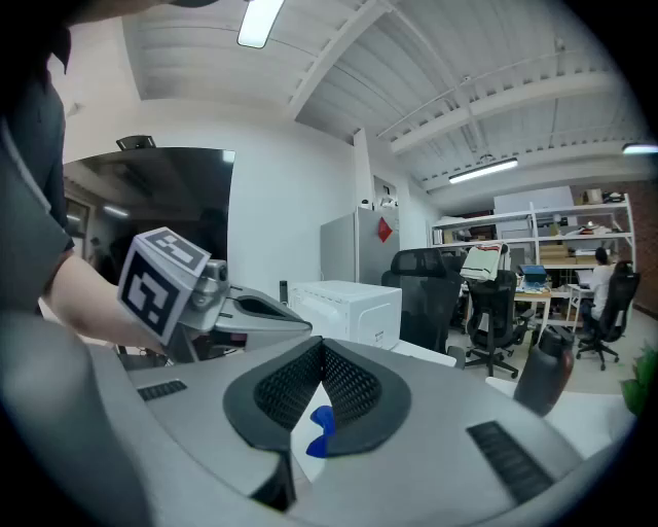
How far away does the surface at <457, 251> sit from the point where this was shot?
264.0cm
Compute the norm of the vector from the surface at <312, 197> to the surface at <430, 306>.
137.4cm
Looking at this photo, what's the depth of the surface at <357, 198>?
180.7cm
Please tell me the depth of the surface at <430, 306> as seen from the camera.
82.1cm
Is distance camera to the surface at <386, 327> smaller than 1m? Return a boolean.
true
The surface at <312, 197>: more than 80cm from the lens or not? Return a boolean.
true
